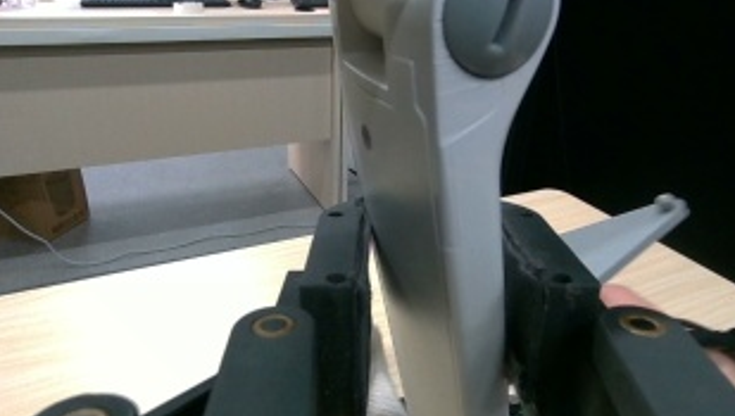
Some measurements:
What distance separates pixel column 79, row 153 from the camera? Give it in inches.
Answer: Around 59.7 in.
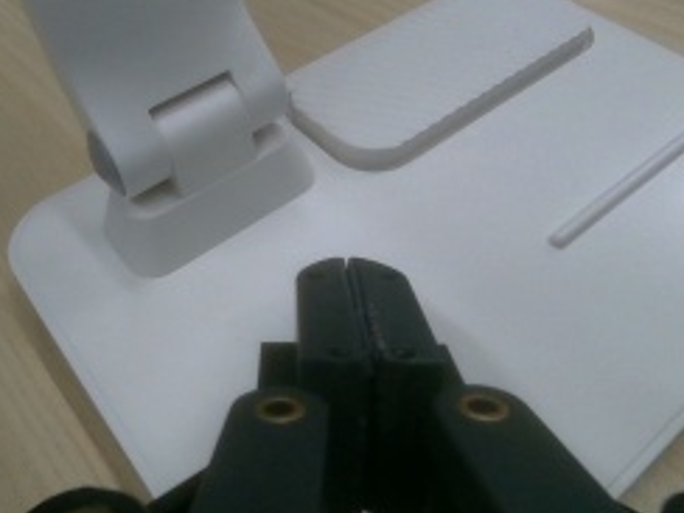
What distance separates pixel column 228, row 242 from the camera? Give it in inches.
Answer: Around 5.2 in.
